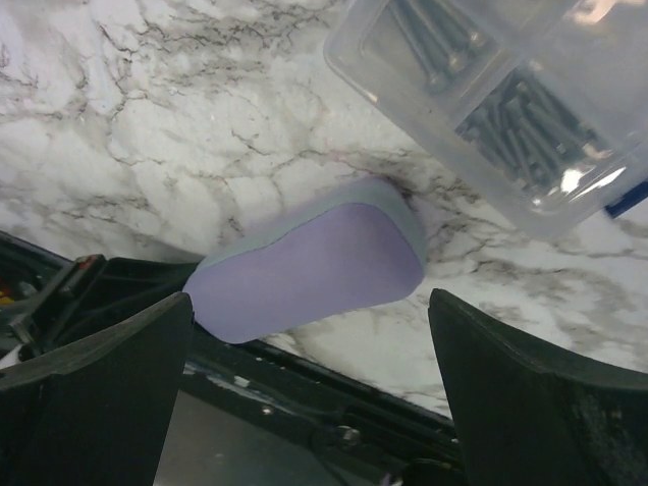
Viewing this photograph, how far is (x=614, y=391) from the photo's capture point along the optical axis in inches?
2.01

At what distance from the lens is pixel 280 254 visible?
9.31 inches

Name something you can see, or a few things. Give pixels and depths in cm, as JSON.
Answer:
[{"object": "box", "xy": [487, 91], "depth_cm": 18.7}]

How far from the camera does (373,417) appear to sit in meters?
0.370

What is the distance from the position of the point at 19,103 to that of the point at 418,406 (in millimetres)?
423

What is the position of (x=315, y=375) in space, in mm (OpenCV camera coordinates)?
(-8, 126, 381)

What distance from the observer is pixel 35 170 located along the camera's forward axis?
37.7 centimetres

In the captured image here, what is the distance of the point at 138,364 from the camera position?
10.3cm

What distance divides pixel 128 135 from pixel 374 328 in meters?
0.240

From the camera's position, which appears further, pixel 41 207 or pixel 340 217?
pixel 41 207

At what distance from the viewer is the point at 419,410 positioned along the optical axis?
342 mm

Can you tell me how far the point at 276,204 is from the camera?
0.285 m

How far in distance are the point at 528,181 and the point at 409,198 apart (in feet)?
0.220

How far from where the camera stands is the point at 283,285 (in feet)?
0.790

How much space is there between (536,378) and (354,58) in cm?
18.8

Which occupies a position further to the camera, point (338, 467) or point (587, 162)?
point (338, 467)

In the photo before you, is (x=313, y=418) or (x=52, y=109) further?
(x=313, y=418)

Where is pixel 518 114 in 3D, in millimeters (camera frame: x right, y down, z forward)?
(91, -60, 185)
